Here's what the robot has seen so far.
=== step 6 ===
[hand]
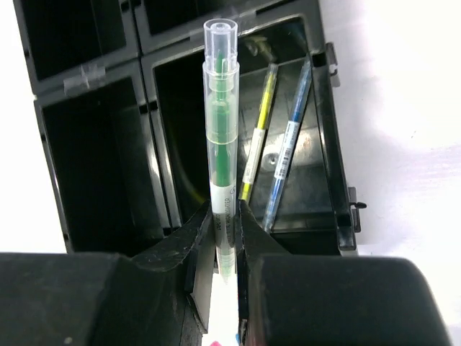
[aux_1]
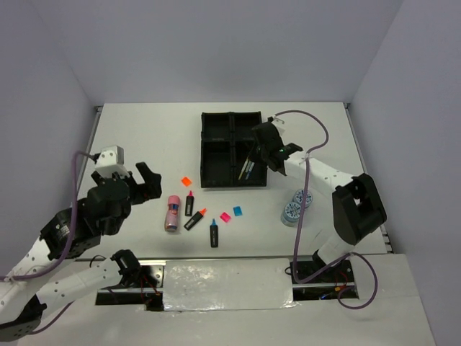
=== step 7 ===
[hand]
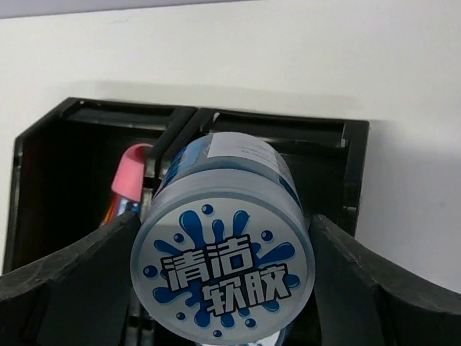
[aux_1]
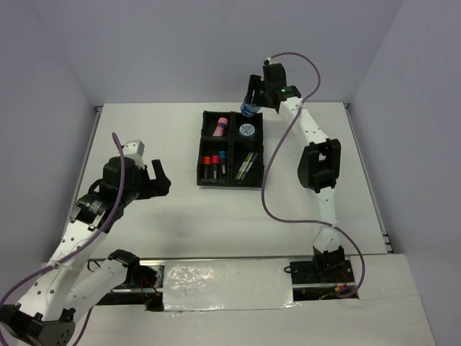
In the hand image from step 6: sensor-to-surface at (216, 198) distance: 11.6 centimeters
